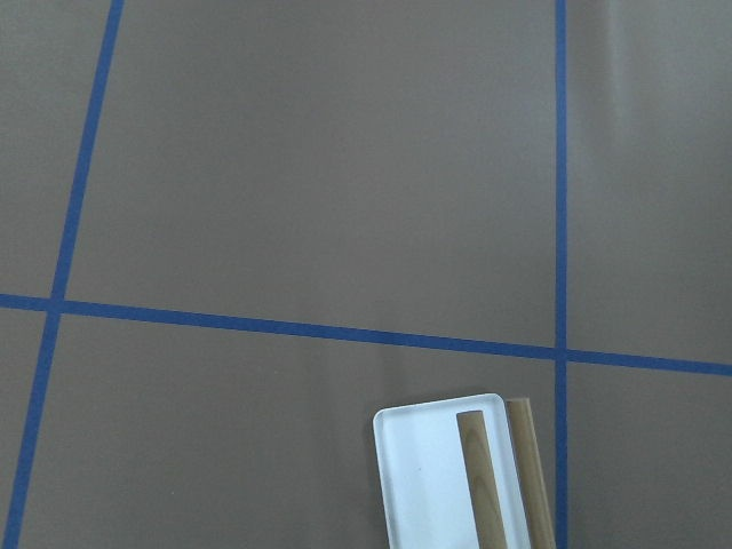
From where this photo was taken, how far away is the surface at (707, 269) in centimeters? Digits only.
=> 48.0
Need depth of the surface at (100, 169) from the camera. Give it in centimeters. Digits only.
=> 41.8
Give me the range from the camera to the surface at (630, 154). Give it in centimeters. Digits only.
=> 49.1
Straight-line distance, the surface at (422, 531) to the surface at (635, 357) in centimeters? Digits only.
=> 23.0
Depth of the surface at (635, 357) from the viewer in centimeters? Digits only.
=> 45.3
